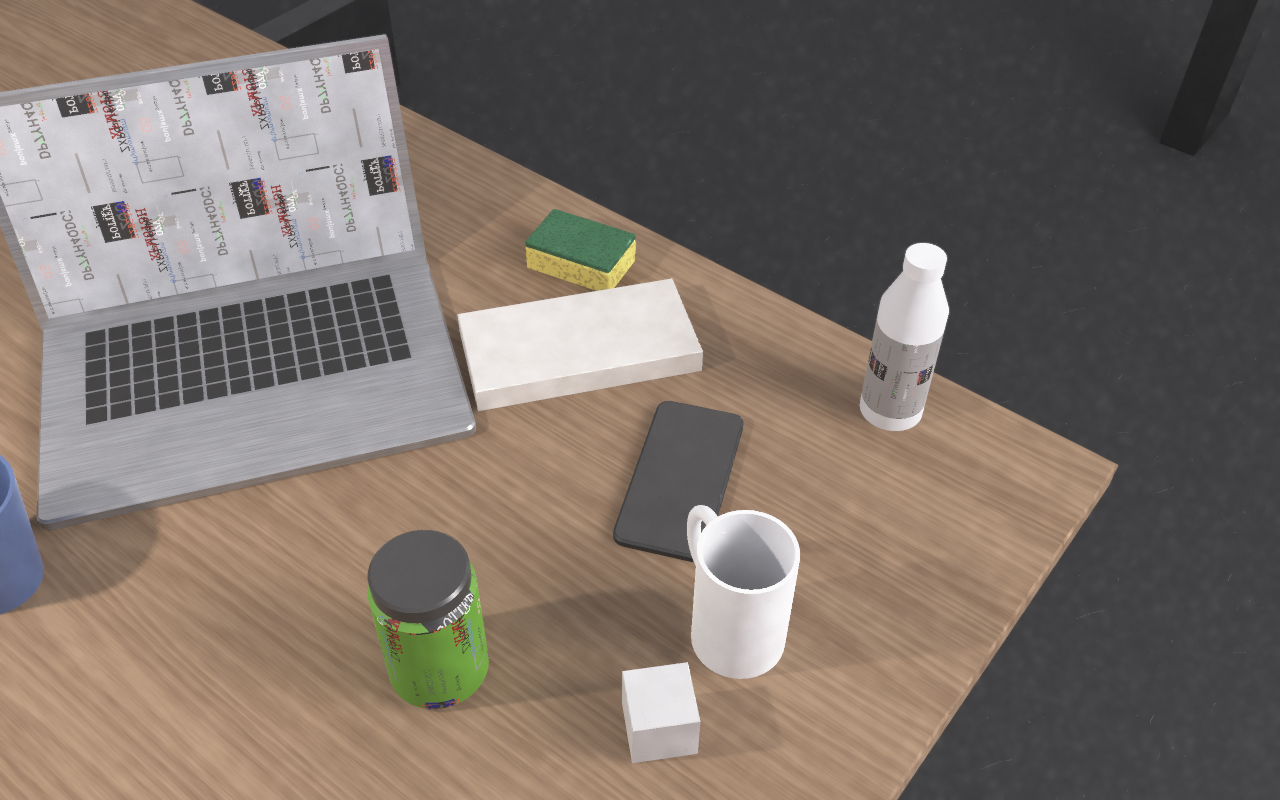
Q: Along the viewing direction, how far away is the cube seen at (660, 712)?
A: Roughly 77.6 cm.
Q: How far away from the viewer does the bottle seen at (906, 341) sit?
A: Somewhere near 92.8 cm.
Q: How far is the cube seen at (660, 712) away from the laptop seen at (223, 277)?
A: Close to 57.7 cm.
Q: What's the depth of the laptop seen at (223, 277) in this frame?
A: 108.1 cm, roughly.
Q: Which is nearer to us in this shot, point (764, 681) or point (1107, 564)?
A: It looks like point (764, 681) is nearer.
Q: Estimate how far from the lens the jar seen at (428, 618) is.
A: Close to 74.5 cm.
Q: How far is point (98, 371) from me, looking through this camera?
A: It's about 102.2 cm away.
